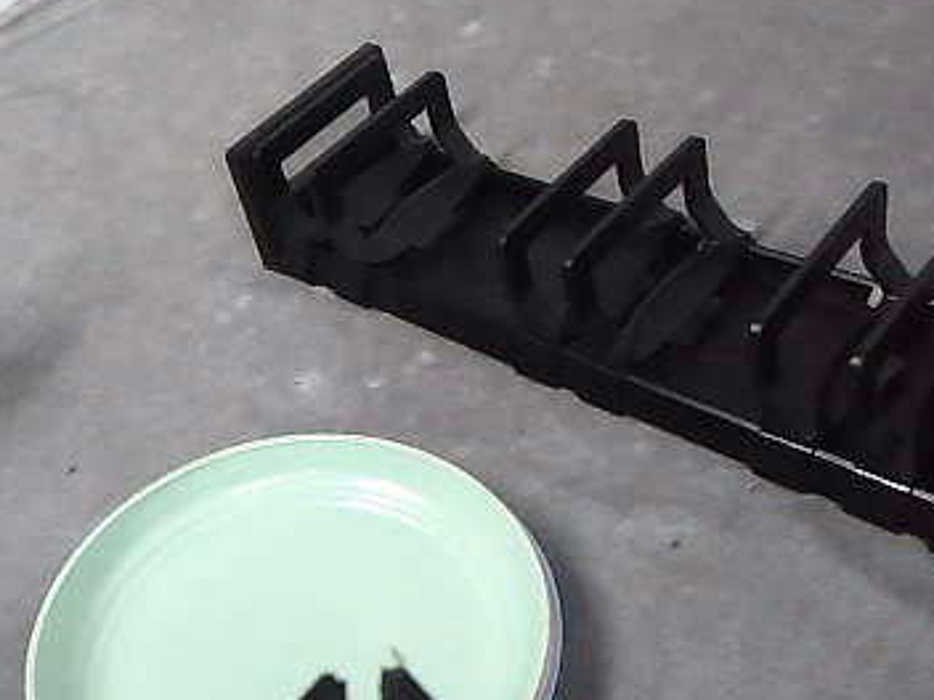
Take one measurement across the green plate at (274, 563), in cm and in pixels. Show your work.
True span ≈ 21.1 cm
Opposite edges: (35, 628), (556, 674)
Span in pixels = √((556 − 35)² + (674 − 628)²) = 523 px
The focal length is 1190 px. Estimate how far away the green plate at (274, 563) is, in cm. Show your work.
Distance from the camera = focal length × true span ÷ span in pixels = 1190 × 21.1 ÷ 523 = 48.0 cm
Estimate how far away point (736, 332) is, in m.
0.555
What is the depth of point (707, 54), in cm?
73.4
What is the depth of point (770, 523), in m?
0.487
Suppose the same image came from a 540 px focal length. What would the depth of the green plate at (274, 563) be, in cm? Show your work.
Distance from the camera = focal length × true span ÷ span in pixels = 540 × 21.1 ÷ 523 = 21.8 cm
